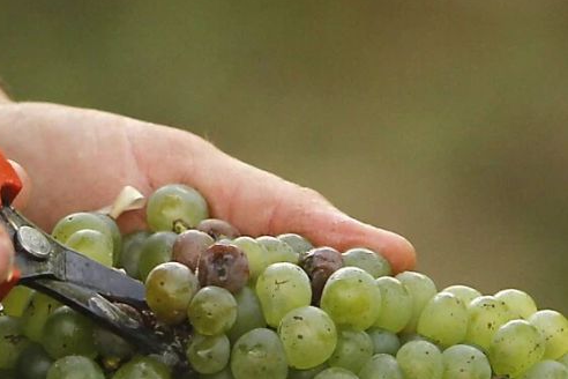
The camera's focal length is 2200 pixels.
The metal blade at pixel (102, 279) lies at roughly 0.539 meters from the camera.
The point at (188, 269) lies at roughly 0.532 meters from the camera.
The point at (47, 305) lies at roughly 0.549 meters from the camera.
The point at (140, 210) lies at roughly 0.600 meters from the camera.
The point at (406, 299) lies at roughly 0.541 meters from the camera.
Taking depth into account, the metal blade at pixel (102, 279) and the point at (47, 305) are 0.018 meters apart.
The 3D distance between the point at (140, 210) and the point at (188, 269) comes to 0.071 meters.
